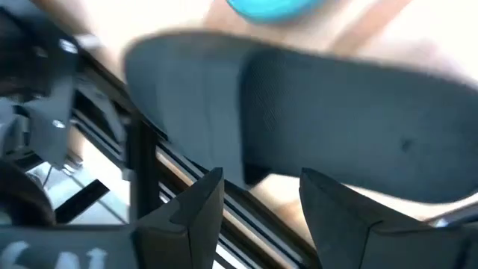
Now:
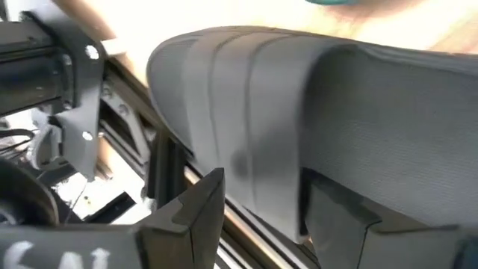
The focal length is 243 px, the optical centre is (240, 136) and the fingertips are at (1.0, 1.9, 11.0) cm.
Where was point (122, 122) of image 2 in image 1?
[95, 109]
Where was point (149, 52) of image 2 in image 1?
[120, 46]
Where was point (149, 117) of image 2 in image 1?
[122, 103]
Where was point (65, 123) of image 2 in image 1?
[32, 113]
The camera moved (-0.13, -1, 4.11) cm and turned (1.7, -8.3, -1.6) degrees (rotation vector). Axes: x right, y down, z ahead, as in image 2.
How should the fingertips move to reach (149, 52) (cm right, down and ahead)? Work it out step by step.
Match in image 1: (120, 46)
Lens distortion: small
Without the rotation = (120, 46) rotated by (-1.7, 8.3, 1.6) degrees = (164, 56)
Parallax in x = 164 - 149 = 15 px
Pixels from centre = 164 - 240 = -76 px
Depth = (focal length * move right - pixels from centre * move ahead) / parallax = (243 * (-0.13) - (-76) * 4.11) / 15 = (-31.59 - (-312.36)) / 15 = 280.77 / 15 = 18.7 cm
Right of the camera = (x - centre x) * depth / focal length = (149 - 240) * 18.7 / 243 = -7.0 cm
Down from the camera = (y - centre y) * depth / focal length = (52 - 136) * 18.7 / 243 = -6.5 cm
Offset = (right, down, depth) - fingertips = (-7.0, -6.5, 18.7) - (1.0, 1.9, 11.0) = (-8.0, -8.4, 7.7) cm
Between the fingers? no
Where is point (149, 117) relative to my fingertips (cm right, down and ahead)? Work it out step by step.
Match in image 1: (122, 103)
Lens distortion: small, but the point shifts too little to triangulate reliably
Depth ~ 19.0 cm
Right of the camera = (x - centre x) * depth / focal length = (149 - 240) * 19.0 / 243 = -7.1 cm
Down from the camera = (y - centre y) * depth / focal length = (117 - 136) * 19.0 / 243 = -1.5 cm
Offset = (right, down, depth) - fingertips = (-7.1, -1.5, 19.0) - (1.0, 1.9, 11.0) = (-8.1, -3.4, 8.0) cm
Between the fingers? no
